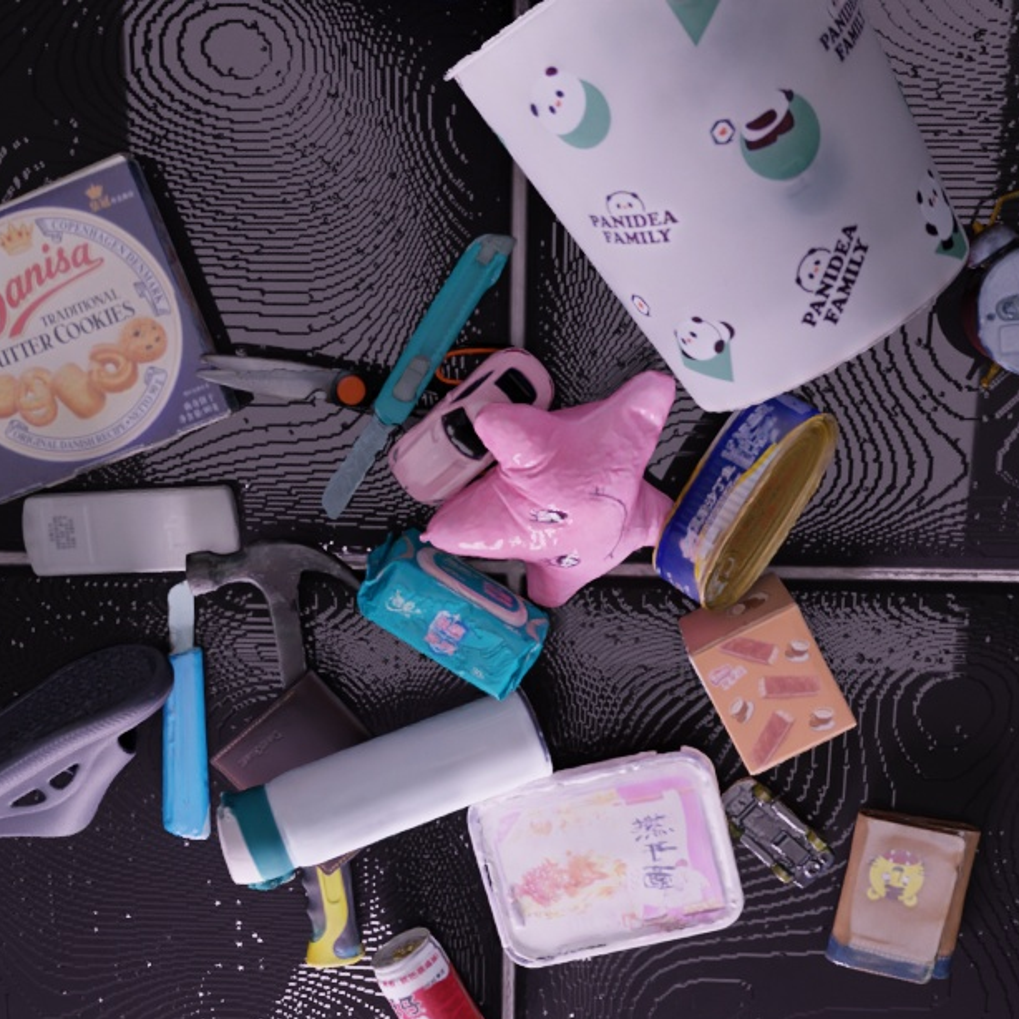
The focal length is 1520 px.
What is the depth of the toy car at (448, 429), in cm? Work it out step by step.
Edges: (404, 490), (541, 363)
Physical size parallel to the image plane ≈ 12.2 cm
Apparent size = √((541 - 404)² + (490 - 363)²) = 187 px
Depth = focal length · physical size / apparent size = 1520 · 12.2 / 187 = 99.2 cm
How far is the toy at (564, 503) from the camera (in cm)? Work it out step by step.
Edges: (432, 515), (670, 514)
Physical size parallel to the image plane ≈ 15.4 cm
Apparent size = √((670 - 432)² + (515 - 514)²) = 238 px
Depth = focal length · physical size / apparent size = 1520 · 15.4 / 238 = 98.4 cm
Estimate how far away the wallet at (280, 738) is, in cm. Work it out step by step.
Edges: (237, 791), (339, 698)
Physical size parallel to the image plane ≈ 9.6 cm
Apparent size = √((339 - 237)² + (791 - 698)²) = 138 px
Depth = focal length · physical size / apparent size = 1520 · 9.6 / 138 = 105.7 cm
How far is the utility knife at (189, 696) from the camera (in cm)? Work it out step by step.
Edges: (187, 583), (185, 839)
Physical size parallel to the image plane ≈ 18.4 cm
Apparent size = √((187 - 185)² + (839 - 583)²) = 256 px
Depth = focal length · physical size / apparent size = 1520 · 18.4 / 256 = 109.2 cm
